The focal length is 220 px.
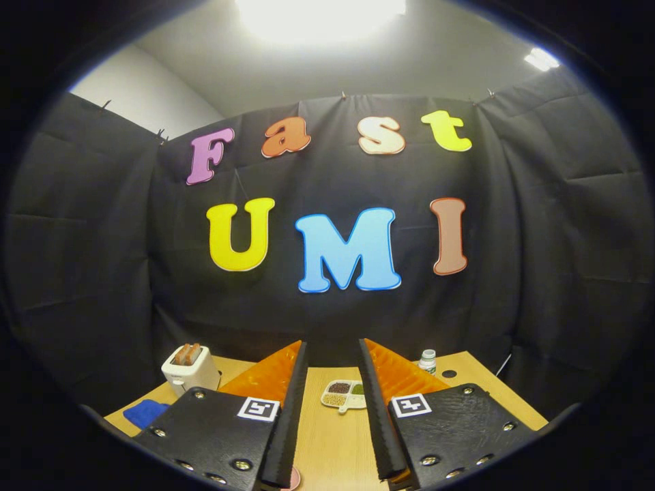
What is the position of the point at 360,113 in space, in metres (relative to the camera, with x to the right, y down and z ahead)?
(0.115, -0.548, 0.649)

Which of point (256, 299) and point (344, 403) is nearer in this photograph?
point (344, 403)

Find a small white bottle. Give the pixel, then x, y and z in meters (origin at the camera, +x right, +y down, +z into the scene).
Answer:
[428, 360], at (0.262, 0.343, 0.451)

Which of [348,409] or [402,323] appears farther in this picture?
[402,323]

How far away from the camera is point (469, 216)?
2.031ft

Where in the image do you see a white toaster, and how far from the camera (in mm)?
(191,368), 410 mm

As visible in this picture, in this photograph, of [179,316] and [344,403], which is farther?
[179,316]

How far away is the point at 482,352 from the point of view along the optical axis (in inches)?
23.64

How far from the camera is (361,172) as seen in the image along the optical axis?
0.649 metres

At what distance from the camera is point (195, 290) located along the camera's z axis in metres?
0.716

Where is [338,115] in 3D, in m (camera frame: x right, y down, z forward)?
(0.037, -0.535, 0.654)

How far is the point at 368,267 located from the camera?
65.1 centimetres

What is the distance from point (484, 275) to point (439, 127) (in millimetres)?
635

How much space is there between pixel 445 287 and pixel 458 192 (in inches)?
14.38

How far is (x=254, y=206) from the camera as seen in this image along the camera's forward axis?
0.689 metres

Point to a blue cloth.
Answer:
(145, 412)

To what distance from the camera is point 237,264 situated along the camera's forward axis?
0.694 metres

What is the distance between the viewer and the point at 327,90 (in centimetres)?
126.5

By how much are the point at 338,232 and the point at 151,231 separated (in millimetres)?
823

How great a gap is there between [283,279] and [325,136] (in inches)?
22.32

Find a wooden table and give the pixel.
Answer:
(327,442)
